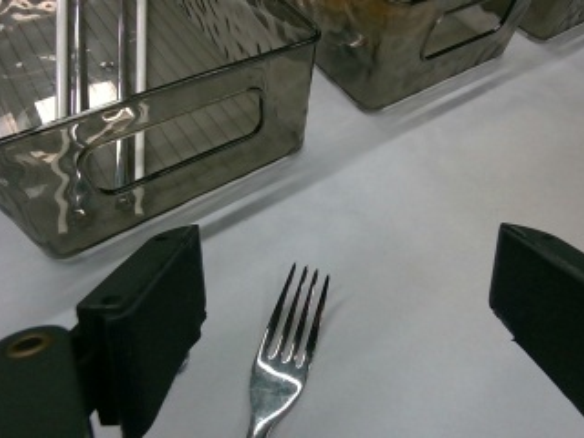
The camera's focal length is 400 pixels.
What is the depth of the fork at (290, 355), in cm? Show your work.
Physical size: about 2.3 cm
Endpoints: (260, 347), (310, 361)
Size in the image = sqrt((310 - 260)^2 + (361 - 347)^2) = 52 px
Depth = focal length * physical size / size in the image = 400 * 2.3 / 52 = 17.7 cm
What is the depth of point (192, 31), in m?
0.295
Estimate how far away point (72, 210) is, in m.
0.168
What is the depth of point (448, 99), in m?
0.284
